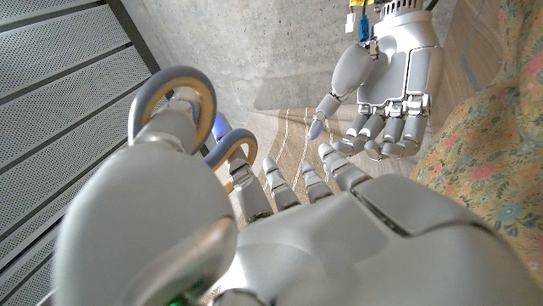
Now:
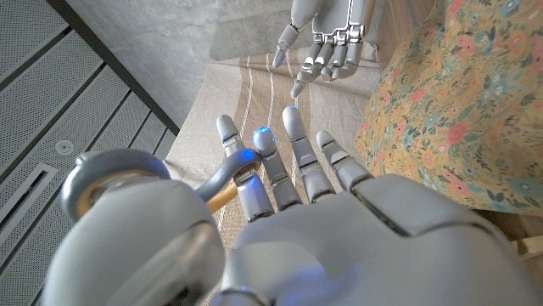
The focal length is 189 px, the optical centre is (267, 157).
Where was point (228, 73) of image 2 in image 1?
[267, 122]
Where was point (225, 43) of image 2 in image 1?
[268, 96]
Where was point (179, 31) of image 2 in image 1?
[231, 83]
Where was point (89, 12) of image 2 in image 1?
[167, 66]
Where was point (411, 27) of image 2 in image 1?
[470, 92]
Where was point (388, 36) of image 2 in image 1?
[441, 101]
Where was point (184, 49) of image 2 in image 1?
[233, 98]
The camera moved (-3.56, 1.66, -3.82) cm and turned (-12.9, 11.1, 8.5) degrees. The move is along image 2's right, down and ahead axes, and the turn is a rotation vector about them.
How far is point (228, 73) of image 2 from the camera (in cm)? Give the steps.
In image 1: (267, 122)
Lens distortion: small, but non-square pixels can throw off triangulation
Depth ≈ 100.4 cm
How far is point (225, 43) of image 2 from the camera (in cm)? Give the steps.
In image 1: (268, 96)
Lens distortion: small, but non-square pixels can throw off triangulation
Depth ≈ 102.7 cm
